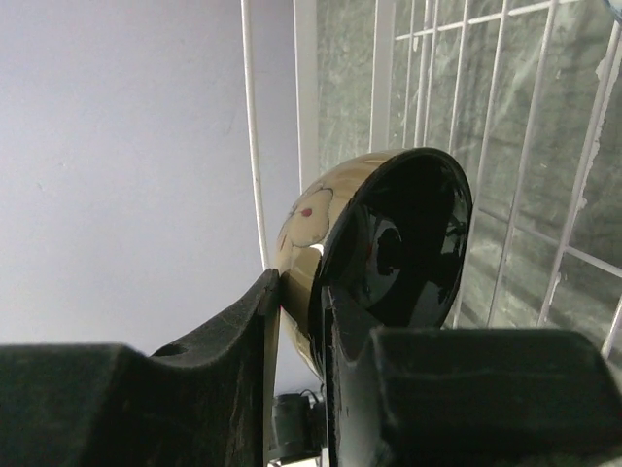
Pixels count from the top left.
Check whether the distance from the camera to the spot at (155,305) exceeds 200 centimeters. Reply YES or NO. NO
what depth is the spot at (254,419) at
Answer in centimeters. about 8.0 centimeters
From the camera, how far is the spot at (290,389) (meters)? about 0.935 meters
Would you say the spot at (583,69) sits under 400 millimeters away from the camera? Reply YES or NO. YES
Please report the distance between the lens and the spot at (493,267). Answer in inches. about 9.8 inches
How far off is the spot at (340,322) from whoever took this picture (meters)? about 0.090 meters
